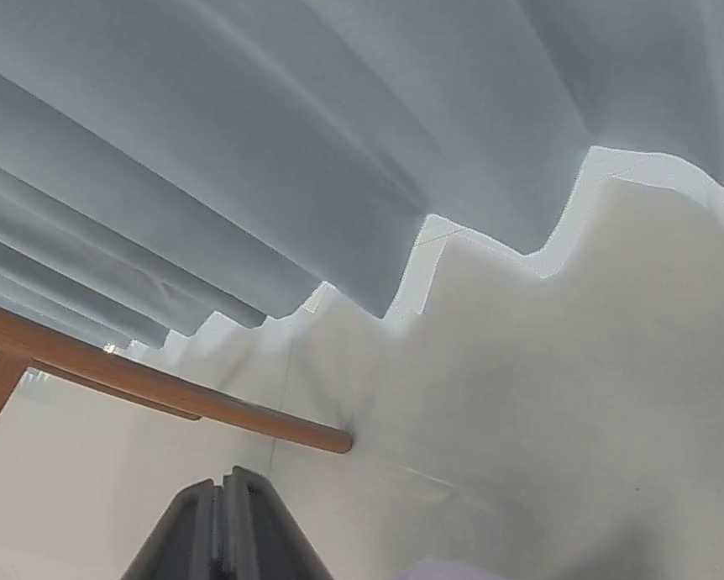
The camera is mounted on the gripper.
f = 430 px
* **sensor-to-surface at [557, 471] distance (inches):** 14.5
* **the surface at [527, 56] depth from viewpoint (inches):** 12.4
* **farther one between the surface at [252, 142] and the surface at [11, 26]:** surface at [252, 142]
